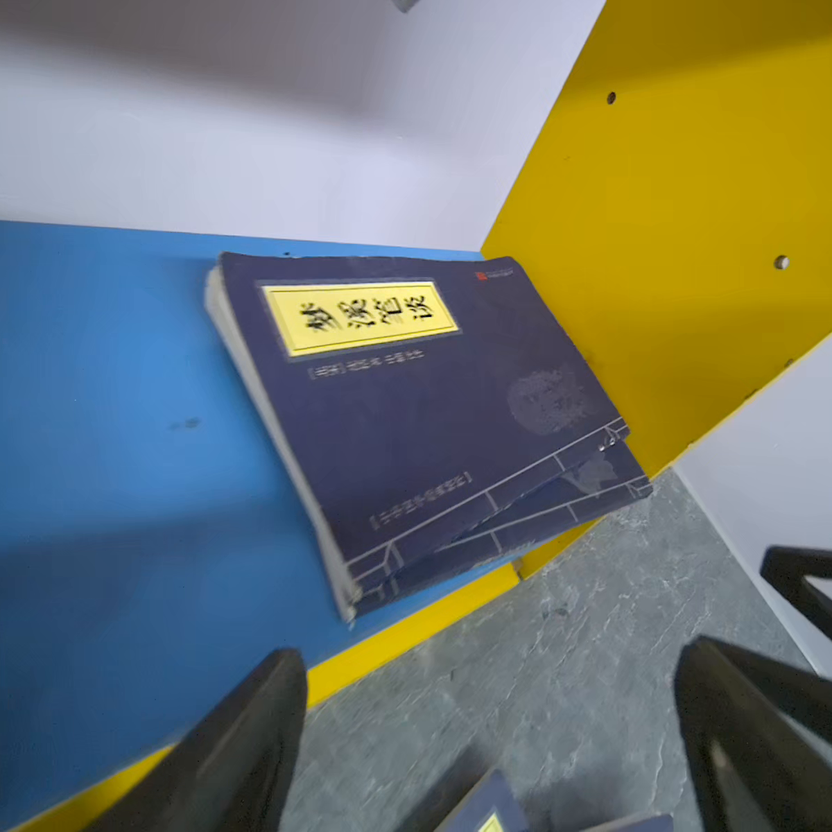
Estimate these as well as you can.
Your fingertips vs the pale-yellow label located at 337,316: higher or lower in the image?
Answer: Lower
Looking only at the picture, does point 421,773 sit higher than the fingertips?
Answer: No
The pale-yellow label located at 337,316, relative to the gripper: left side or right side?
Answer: Left
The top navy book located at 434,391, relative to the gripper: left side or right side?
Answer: Left
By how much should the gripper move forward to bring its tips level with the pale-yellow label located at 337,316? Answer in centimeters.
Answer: 13.7 centimeters
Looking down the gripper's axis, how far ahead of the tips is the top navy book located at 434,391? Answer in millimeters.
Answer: 131 millimeters
